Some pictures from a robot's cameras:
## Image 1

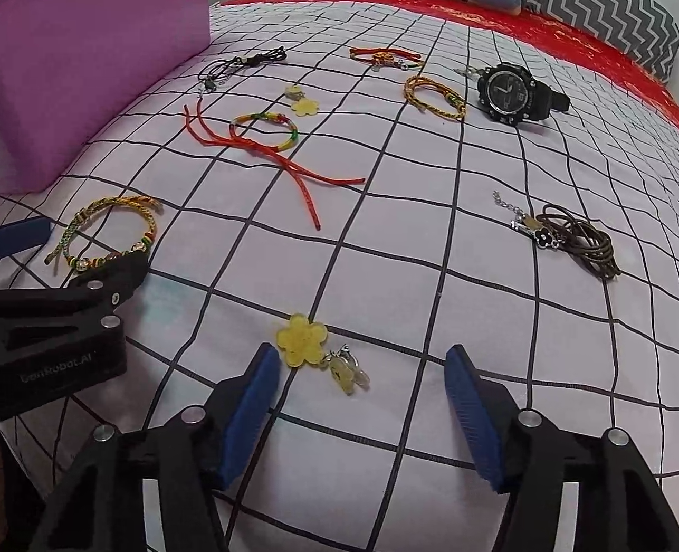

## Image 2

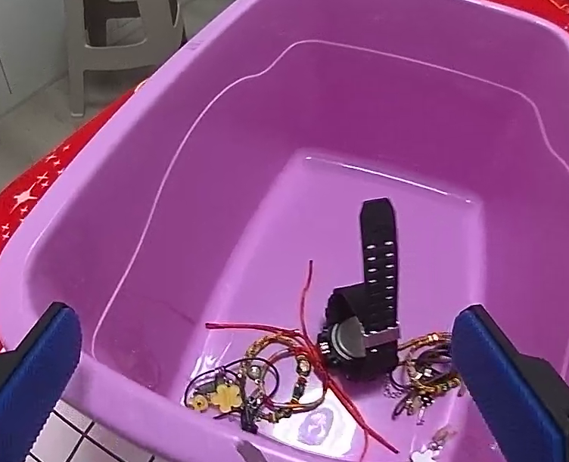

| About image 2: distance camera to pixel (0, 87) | 121.1cm |
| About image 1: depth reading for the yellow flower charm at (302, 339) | 11.8cm |
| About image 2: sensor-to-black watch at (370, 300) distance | 26.4cm |
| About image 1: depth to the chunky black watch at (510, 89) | 20.6cm |
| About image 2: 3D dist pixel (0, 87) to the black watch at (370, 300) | 141.9cm |
